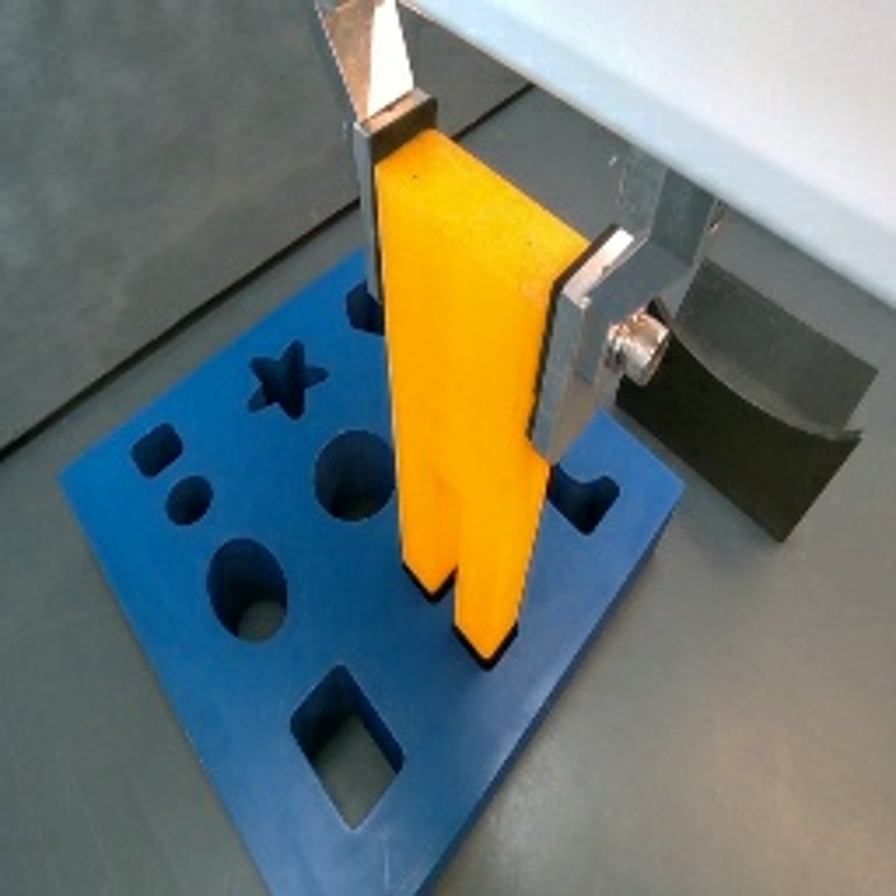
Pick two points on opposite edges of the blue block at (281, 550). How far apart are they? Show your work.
True span ~ 23.6 cm
Opposite edges: (109, 438), (537, 717)
Span in pixels = sqrt((537 - 109)**2 + (717 - 438)**2) = 511 px
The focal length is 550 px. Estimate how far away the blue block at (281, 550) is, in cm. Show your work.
Depth = focal length * true span / span in pixels = 550 * 23.6 / 511 = 25.4 cm
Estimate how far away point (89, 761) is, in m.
0.257
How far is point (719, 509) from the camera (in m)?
0.329
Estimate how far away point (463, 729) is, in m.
0.220
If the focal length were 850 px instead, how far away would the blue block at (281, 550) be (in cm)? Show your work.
Depth = focal length * true span / span in pixels = 850 * 23.6 / 511 = 39.3 cm
